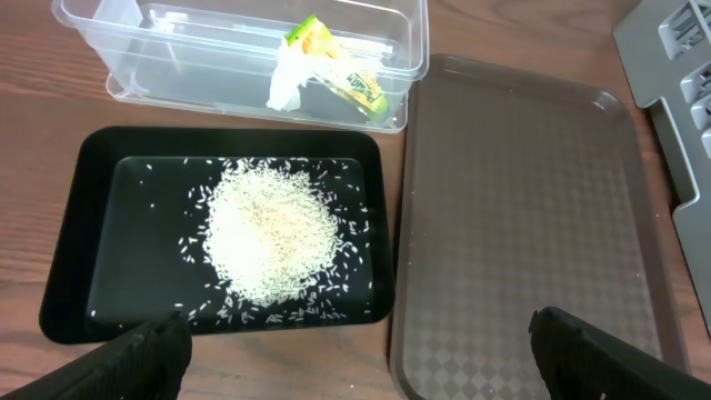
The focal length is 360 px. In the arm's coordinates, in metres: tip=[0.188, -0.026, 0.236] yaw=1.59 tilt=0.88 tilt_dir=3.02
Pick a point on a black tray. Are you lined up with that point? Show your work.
Black tray: pixel (122, 273)
Going straight down, the gripper lands at: (307, 349)
Error right in the image ≈ -0.166 m
Error up in the image ≈ 0.057 m
Image right, in the arm's axes = (cos(yaw), sin(yaw)) = (cos(1.59), sin(1.59)) = (-0.019, 1.000)
Image up, in the arm's axes = (-sin(yaw), cos(yaw)) = (-1.000, -0.019)
Move = error right × image right + error up × image up = -0.166 × (-0.019, 1.000) + 0.057 × (-1.000, -0.019) = (-0.054, -0.167) m
Goal = tip + move = (0.188, -0.026) + (-0.054, -0.167) = (0.134, -0.193) m
Length of the move = √((-0.054)² + (-0.167)²) = 0.176 m
Lined up (within 0.02 m)? 0.176 ≥ 0.02, so no
